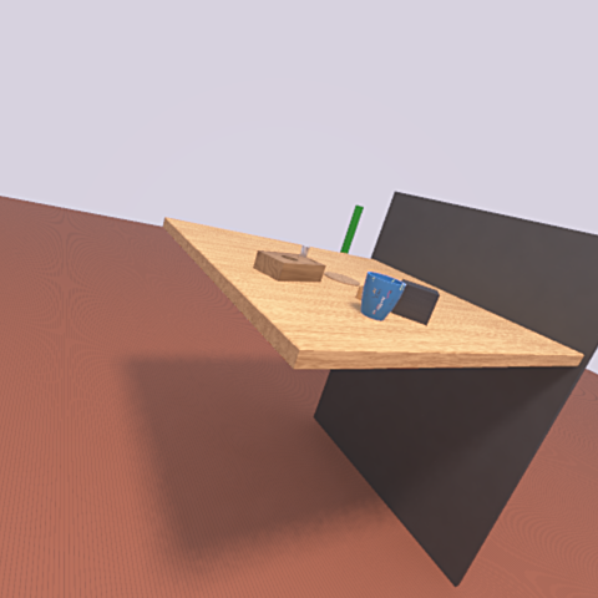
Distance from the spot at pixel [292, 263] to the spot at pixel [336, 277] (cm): 21
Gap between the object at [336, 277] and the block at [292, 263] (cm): 7
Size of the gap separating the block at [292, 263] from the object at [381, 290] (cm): 14
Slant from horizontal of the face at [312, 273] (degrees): 90
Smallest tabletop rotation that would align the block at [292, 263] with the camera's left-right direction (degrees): 49
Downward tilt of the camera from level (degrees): 16
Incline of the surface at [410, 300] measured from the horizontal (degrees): 90
